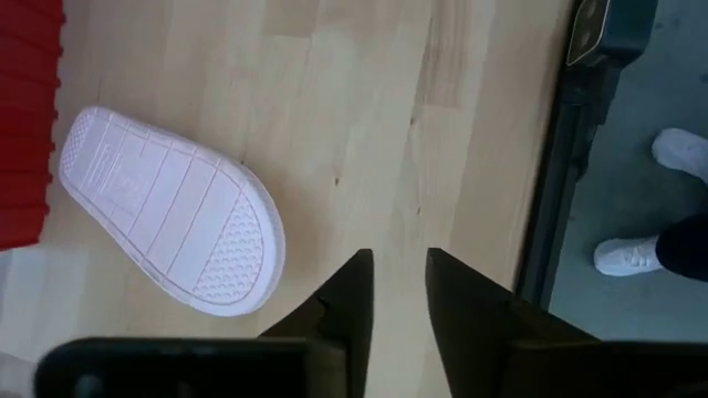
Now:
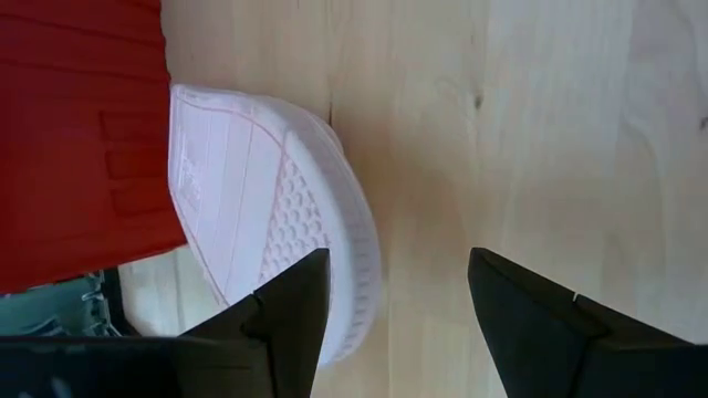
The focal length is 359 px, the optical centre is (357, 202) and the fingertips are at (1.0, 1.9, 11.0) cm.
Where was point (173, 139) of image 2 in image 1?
[85, 149]
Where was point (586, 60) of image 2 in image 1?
[384, 178]
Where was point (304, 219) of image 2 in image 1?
[249, 241]
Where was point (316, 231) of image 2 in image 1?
[257, 250]
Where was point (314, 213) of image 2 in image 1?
[256, 237]
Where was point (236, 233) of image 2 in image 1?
[184, 241]
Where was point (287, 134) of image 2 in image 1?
[245, 183]
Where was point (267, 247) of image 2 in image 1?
[213, 253]
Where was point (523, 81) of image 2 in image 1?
[359, 178]
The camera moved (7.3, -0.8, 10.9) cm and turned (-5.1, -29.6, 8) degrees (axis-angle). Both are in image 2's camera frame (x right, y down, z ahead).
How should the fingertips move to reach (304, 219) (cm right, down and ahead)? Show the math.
Same point in image 1: (249, 241)
Lens distortion: small
With the camera's turn undone = (249, 241) rotated by (5.1, 29.6, -8) degrees = (443, 209)
Shift in x = 443 - 304 = 139 px
Pixels from centre = 443 - 357 = 86 px
Depth = (focal length * move right - pixels from centre * move ahead) / shift = (359 * 7.3 - 86 * 10.9) / 139 = (2620.7 - 937.4) / 139 = 1683.3 / 139 = 12.1 cm
Right of the camera = (x - centre x) * depth / focal length = (304 - 357) * 12.1 / 359 = -1.8 cm
Down from the camera = (y - centre y) * depth / focal length = (219 - 202) * 12.1 / 359 = 0.6 cm
From the fingertips = (right, down, depth) - fingertips = (-1.8, 0.6, 12.1) - (1.0, 1.9, 11.0) = (-2.8, -1.3, 1.1) cm
If I closed now, would that point be between the fingertips? no
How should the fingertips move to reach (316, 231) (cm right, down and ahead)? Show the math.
Same point in image 1: (257, 250)
Lens distortion: small
With the camera's turn undone = (257, 250) rotated by (5.1, 29.6, -8) degrees = (452, 217)
Shift in x = 452 - 316 = 136 px
Pixels from centre = 452 - 357 = 95 px
Depth = (focal length * move right - pixels from centre * move ahead) / shift = (359 * 7.3 - 95 * 10.9) / 136 = (2620.7 - 1035.5) / 136 = 1585.2 / 136 = 11.7 cm
Right of the camera = (x - centre x) * depth / focal length = (316 - 357) * 11.7 / 359 = -1.3 cm
Down from the camera = (y - centre y) * depth / focal length = (231 - 202) * 11.7 / 359 = 0.9 cm
From the fingertips = (right, down, depth) - fingertips = (-1.3, 0.9, 11.7) - (1.0, 1.9, 11.0) = (-2.3, -1.0, 0.7) cm
If I closed now, would that point be between the fingertips? maybe
